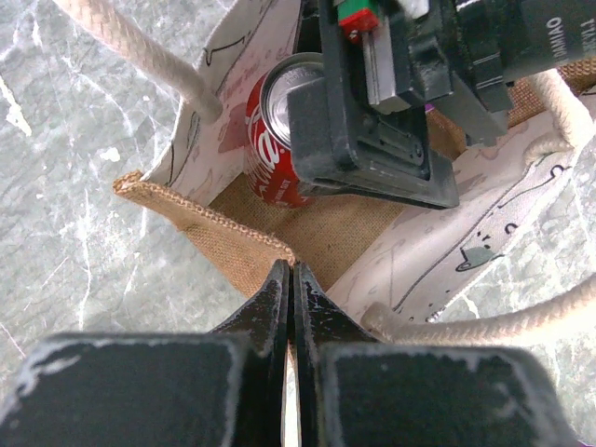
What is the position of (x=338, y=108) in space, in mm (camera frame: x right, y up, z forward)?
(9, 25, 77)

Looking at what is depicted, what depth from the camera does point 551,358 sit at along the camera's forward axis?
11.89 inches

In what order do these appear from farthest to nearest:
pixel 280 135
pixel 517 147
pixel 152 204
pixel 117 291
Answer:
pixel 117 291 → pixel 517 147 → pixel 280 135 → pixel 152 204

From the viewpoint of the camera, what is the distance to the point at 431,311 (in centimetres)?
14.3

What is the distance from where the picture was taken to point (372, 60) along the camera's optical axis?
0.268 ft

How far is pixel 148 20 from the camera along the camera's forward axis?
0.299m

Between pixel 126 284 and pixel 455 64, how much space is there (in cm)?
27.2

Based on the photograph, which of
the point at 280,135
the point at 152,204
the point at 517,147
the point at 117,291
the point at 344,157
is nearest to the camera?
the point at 344,157

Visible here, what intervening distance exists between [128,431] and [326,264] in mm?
260

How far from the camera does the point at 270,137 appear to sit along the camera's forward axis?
0.571ft

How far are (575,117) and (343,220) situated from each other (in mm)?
169

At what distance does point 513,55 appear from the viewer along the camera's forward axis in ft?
0.330

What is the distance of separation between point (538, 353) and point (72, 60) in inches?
17.83

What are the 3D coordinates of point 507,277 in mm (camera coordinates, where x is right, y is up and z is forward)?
(177, -44, 305)

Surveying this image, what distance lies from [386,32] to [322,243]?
8.65 inches

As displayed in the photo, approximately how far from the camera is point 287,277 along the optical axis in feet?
0.405

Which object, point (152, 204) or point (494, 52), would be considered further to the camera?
point (152, 204)

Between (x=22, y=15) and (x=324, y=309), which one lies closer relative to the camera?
(x=324, y=309)

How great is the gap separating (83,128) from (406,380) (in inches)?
12.75

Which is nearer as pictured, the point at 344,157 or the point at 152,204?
the point at 344,157

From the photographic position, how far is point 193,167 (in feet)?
0.565

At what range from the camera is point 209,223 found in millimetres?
143

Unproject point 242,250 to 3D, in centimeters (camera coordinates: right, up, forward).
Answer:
(-2.4, -1.1, 16.1)
